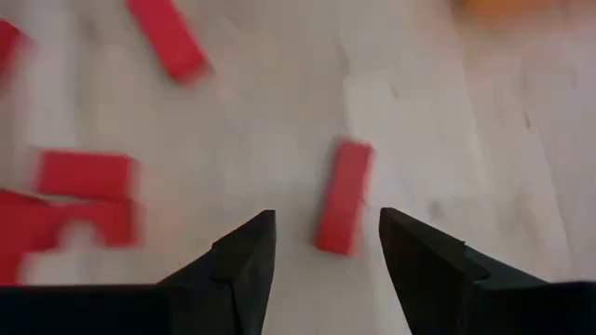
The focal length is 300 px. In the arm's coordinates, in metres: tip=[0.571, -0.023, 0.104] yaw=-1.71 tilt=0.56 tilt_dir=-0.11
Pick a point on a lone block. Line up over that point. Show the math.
Lone block: at (342, 194)
Going straight down, the gripper lands at: (318, 225)
Gap right in the picture ≈ 0.014 m
Gap up in the picture ≈ 0.019 m
Picture right, in the arm's axes = (cos(yaw), sin(yaw)) = (cos(-1.71), sin(-1.71)) = (-0.139, -0.990)
Picture up, in the arm's axes = (-sin(yaw), cos(yaw)) = (0.990, -0.139)
Move = gap right * picture right + gap up * picture up = 0.014 * (-0.139, -0.990) + 0.019 * (0.990, -0.139) = (0.017, -0.017) m
Goal = tip + move = (0.571, -0.023) + (0.017, -0.017) = (0.588, -0.040) m
Length of the move = sqrt(0.017^2 + (-0.017)^2) = 0.024 m
Lined up before moving (within 0.02 m)? 0.024 >= 0.02, so no
